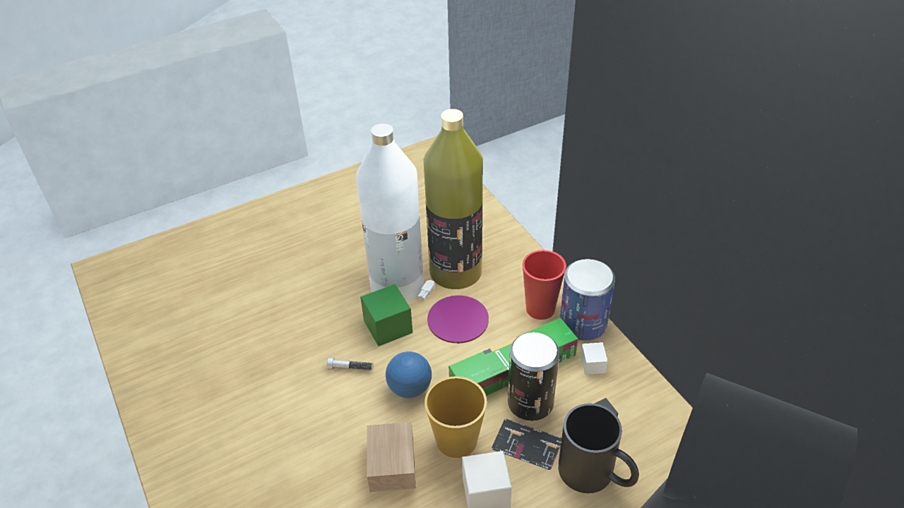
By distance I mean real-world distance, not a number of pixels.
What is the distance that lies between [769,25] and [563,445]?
0.689 metres

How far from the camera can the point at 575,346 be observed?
1.214m

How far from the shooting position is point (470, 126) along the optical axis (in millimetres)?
3037

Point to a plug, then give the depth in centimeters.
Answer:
(426, 290), 131.8 centimeters

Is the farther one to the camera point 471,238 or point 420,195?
point 420,195

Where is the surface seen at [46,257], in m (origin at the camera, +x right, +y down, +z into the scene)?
(-1.358, 0.011, 2.733)

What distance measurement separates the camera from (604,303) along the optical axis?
3.922ft

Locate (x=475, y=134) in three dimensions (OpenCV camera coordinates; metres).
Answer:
(0.089, -0.451, 3.077)

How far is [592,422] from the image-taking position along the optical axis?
1.076 metres

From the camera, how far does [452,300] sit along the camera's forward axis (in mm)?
1312

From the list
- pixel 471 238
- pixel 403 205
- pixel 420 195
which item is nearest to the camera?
pixel 403 205

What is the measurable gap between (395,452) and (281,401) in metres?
0.209

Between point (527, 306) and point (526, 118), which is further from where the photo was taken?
point (526, 118)

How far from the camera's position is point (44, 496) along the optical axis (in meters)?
2.099

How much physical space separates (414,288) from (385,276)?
0.195 ft

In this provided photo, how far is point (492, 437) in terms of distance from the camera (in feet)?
3.715

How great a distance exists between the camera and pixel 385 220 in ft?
3.887

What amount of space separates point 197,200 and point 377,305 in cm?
189.0
